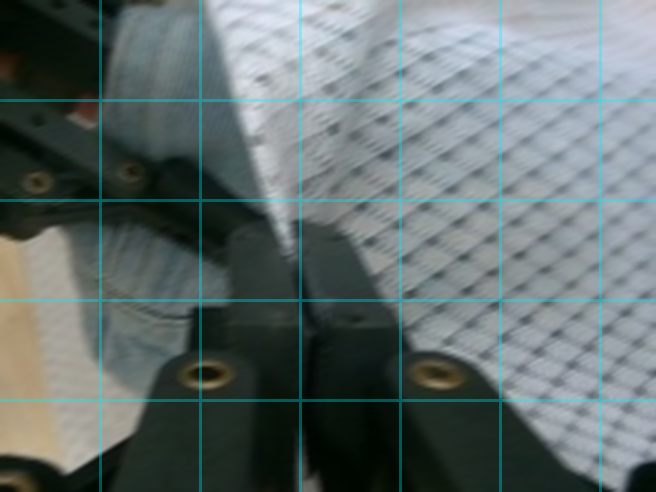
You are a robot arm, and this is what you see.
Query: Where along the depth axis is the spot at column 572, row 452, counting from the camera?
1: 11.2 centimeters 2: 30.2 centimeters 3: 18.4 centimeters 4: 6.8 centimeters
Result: 3: 18.4 centimeters
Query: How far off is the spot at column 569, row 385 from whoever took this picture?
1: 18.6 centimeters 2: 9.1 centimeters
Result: 1: 18.6 centimeters
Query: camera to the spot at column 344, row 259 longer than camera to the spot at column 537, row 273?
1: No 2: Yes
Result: 1: No
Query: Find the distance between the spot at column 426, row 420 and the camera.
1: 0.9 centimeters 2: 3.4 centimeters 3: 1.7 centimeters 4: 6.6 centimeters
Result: 4: 6.6 centimeters
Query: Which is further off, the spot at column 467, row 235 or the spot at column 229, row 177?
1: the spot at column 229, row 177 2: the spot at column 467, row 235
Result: 2: the spot at column 467, row 235
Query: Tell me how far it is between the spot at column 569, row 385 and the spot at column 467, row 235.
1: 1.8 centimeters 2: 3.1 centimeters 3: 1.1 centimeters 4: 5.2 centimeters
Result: 4: 5.2 centimeters
